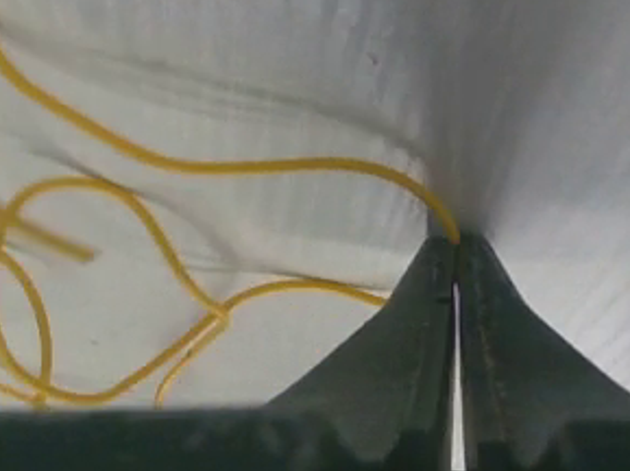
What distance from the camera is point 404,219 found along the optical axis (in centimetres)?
14.3

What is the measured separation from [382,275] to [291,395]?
0.256 ft

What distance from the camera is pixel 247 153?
13.3cm

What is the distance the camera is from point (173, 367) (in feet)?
0.706

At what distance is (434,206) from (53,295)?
0.294 ft

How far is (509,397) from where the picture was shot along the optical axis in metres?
0.079

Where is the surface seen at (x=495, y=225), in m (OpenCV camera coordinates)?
(0.031, -0.002, 0.141)

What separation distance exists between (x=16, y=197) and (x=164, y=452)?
0.421 feet

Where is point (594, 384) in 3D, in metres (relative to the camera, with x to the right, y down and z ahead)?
(0.027, 0.015, 0.082)

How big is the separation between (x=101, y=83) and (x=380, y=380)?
0.063 m

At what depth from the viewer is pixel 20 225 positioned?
16.3 cm

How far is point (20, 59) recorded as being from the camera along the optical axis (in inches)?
4.78

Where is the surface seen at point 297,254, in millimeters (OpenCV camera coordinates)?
(-3, 3, 159)

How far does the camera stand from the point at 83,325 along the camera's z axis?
0.199m

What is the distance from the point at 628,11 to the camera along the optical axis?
0.312ft

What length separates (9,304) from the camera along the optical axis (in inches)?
7.63

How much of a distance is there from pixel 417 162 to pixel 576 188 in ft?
0.084
